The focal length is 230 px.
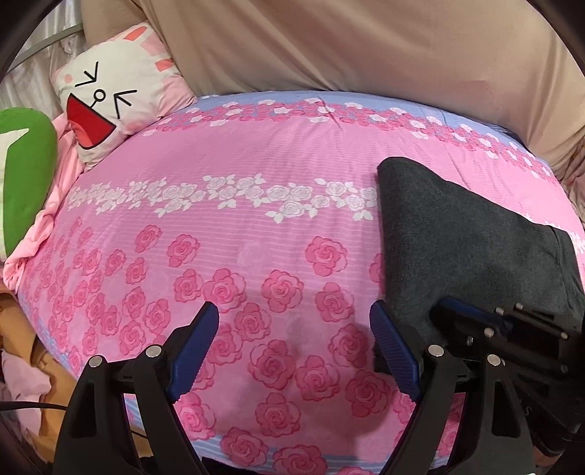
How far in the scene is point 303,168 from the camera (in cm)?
27.7

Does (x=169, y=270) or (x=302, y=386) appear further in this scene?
(x=169, y=270)

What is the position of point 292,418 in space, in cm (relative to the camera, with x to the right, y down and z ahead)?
(-0.1, 11.7, 12.0)

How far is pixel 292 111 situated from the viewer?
1.304ft

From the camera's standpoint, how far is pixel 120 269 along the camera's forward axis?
19.6 centimetres

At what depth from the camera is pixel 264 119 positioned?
0.383m

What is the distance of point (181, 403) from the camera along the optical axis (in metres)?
0.122

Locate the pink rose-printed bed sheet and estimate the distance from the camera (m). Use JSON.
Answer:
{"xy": [238, 227], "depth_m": 0.223}

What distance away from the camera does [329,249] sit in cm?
20.3

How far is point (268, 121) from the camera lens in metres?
0.374

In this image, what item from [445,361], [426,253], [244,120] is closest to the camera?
[445,361]

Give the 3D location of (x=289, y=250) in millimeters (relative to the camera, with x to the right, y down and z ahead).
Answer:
(-5, 4, 205)

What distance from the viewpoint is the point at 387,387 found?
12.9 cm

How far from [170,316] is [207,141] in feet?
0.994

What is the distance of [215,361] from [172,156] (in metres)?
0.335

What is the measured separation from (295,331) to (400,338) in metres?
0.094

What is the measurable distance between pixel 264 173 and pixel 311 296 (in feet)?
0.566

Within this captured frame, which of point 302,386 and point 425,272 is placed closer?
point 302,386

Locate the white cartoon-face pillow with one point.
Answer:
[117, 95]
